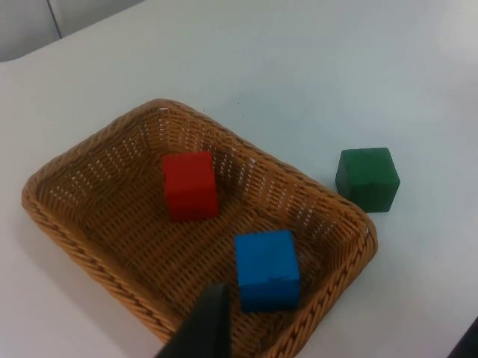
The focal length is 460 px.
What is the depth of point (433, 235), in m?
0.466
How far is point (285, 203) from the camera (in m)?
0.455
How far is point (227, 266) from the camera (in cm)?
43.8
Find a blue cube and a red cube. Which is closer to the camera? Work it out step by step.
Blue cube: at (267, 268), depth: about 37.6 cm
Red cube: at (188, 171), depth: about 44.7 cm
Compare the depths: 37.6 < 44.7
Closer to the camera: blue cube
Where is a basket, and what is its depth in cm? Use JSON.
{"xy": [95, 198], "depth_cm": 48.4}
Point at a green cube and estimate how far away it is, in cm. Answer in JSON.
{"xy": [367, 180], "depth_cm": 45.1}
